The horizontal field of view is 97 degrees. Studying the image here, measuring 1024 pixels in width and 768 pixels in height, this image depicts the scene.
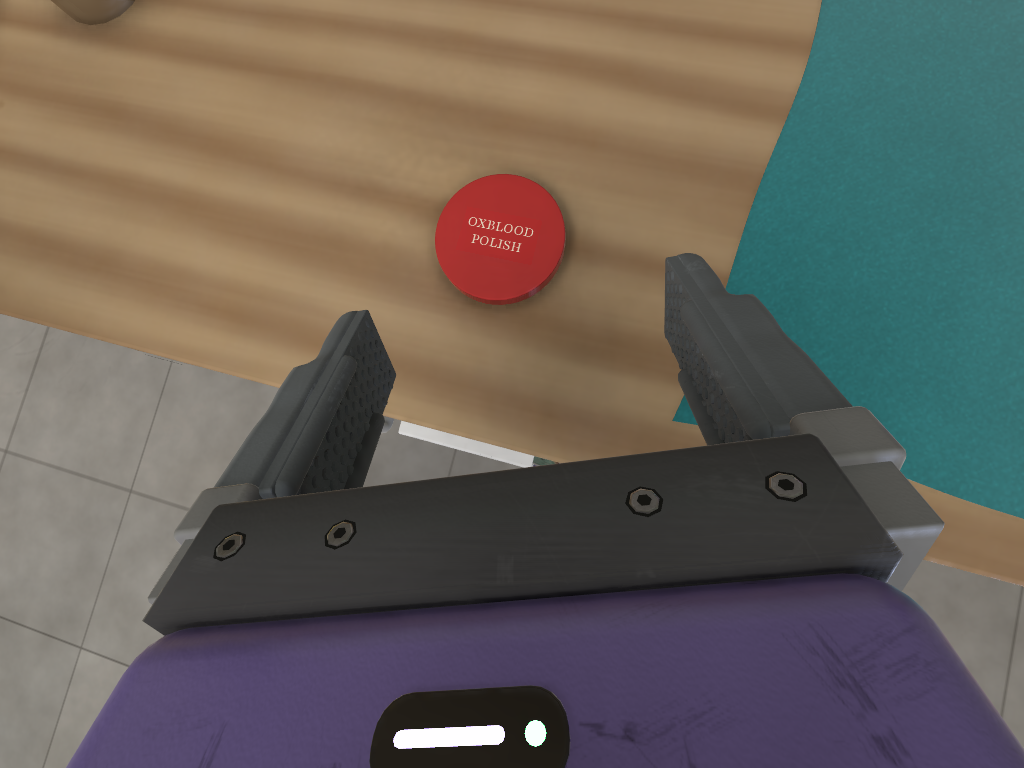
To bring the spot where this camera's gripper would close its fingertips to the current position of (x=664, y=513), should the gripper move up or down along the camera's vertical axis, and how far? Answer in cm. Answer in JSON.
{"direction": "down", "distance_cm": 3.8}

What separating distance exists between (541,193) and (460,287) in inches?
2.73

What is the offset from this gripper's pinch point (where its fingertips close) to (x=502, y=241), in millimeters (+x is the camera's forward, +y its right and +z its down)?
(101, -7, -58)

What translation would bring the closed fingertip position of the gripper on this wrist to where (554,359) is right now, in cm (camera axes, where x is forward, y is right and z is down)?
(10.1, 2.2, 0.7)

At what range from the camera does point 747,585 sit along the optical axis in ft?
0.17

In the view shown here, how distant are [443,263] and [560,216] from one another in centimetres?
7.0

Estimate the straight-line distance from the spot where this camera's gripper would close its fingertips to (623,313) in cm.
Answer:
11.7

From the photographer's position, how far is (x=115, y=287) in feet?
0.96

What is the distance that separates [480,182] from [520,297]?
0.232 feet

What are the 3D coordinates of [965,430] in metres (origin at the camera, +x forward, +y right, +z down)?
(0.224, 0.224, 0.023)

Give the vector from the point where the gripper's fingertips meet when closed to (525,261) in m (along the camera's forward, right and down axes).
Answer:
(0.098, 0.005, -0.046)

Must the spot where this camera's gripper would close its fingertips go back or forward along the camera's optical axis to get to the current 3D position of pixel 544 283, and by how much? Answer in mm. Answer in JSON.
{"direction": "forward", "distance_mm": 101}

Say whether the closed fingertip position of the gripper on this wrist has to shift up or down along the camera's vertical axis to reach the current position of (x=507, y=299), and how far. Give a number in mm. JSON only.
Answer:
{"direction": "up", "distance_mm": 26}

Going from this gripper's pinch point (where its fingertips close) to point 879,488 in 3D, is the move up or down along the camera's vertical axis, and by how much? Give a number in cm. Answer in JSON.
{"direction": "down", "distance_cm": 3.6}

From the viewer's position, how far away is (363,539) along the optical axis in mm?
64

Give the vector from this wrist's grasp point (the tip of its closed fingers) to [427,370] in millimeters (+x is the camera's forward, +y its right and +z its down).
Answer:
(109, -51, 13)

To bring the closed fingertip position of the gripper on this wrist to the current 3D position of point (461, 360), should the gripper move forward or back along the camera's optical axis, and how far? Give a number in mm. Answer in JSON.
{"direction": "forward", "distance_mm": 107}

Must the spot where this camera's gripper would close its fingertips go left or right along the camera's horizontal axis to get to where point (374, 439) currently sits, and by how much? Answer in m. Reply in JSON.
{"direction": "left", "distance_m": 0.043}

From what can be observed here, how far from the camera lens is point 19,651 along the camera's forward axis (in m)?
1.25

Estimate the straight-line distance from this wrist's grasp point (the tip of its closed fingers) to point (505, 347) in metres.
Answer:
0.10
